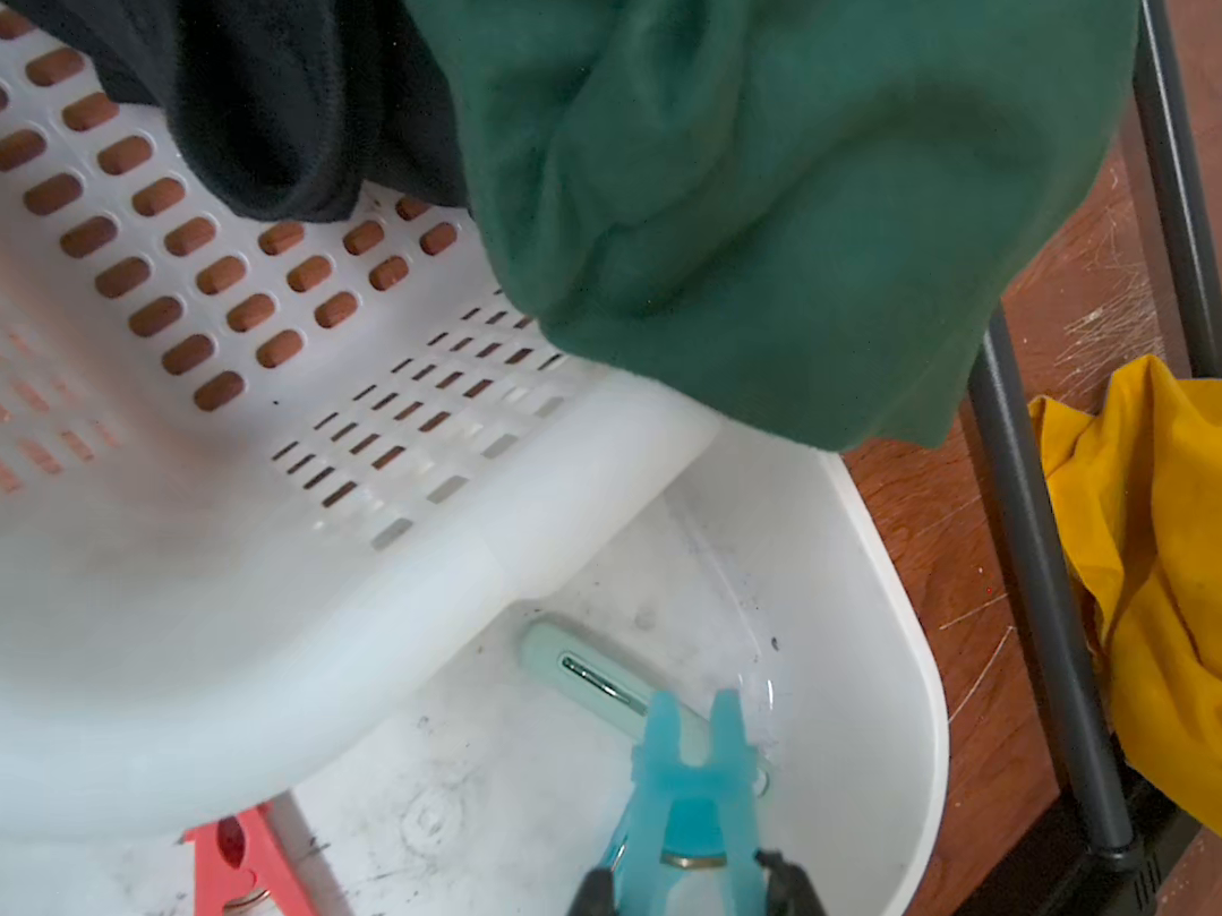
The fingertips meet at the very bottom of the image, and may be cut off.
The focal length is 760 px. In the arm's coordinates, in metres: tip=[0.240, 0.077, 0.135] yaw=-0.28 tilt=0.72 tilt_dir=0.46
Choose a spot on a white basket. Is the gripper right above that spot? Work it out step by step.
White basket: pixel (116, 470)
Where the gripper would land: (445, 679)
Offset right in the picture ~ -0.068 m
Offset up in the picture ~ 0.051 m
Picture right, in the arm's axes = (cos(yaw), sin(yaw)) = (cos(-0.28), sin(-0.28)) = (0.961, -0.276)
Picture up, in the arm's axes = (-sin(yaw), cos(yaw)) = (0.276, 0.961)
Move = offset right * picture right + offset up * picture up = -0.068 * (0.961, -0.276) + 0.051 * (0.276, 0.961) = (-0.051, 0.068) m
Target = tip + move = (0.240, 0.077) + (-0.051, 0.068) = (0.189, 0.145) m
Length of the move = sqrt((-0.051)**2 + 0.068**2) = 0.085 m
Lined up (within 0.02 m)? 0.085 >= 0.02, so no
